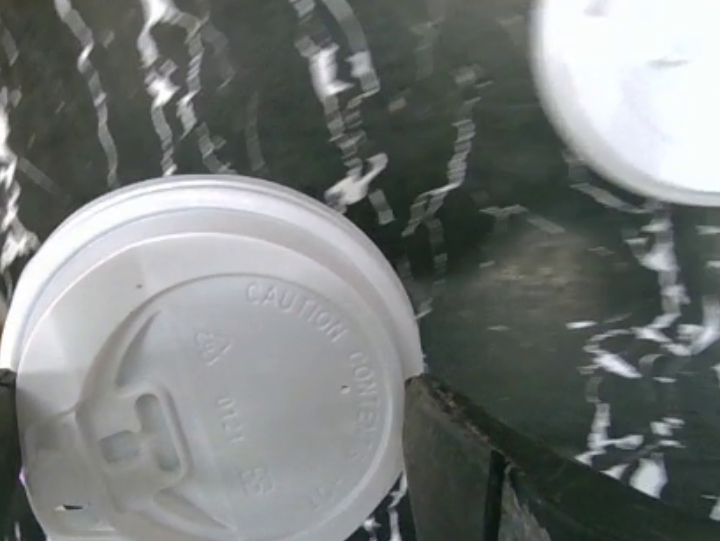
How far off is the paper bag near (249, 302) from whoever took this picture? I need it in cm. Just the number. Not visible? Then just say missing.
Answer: missing
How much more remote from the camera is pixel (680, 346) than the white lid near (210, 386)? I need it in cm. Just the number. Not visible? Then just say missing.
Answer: 10.6
